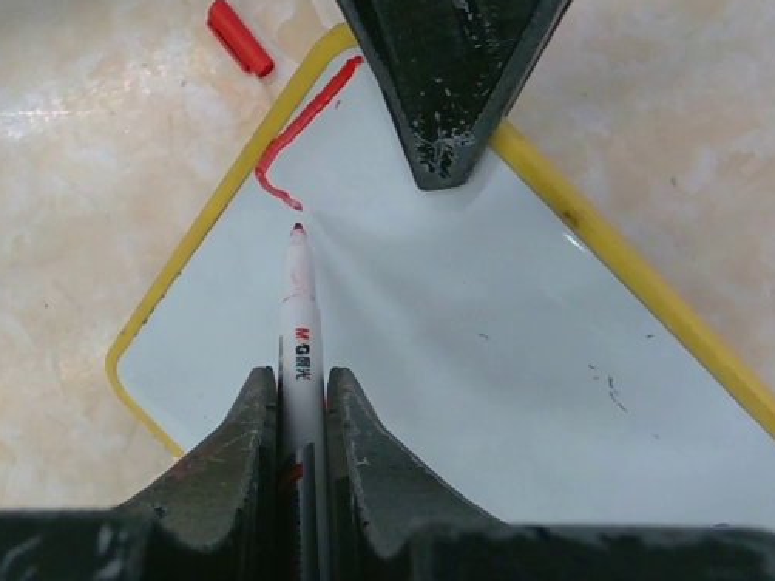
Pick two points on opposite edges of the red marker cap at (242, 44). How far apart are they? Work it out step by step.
Physical size: about 4.2 cm
Edges: (212, 7), (266, 74)
Size in the image = sqrt((266 - 212)^2 + (74 - 7)^2) = 86 px
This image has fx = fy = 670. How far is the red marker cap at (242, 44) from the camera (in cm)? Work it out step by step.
Distance = focal length * physical size / size in the image = 670 * 4.2 / 86 = 32.7 cm
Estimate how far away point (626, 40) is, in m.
0.34
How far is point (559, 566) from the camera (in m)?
0.03
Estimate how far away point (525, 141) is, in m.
0.15
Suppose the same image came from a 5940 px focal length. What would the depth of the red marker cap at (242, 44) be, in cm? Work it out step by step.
Distance = focal length * physical size / size in the image = 5940 * 4.2 / 86 = 290.1 cm
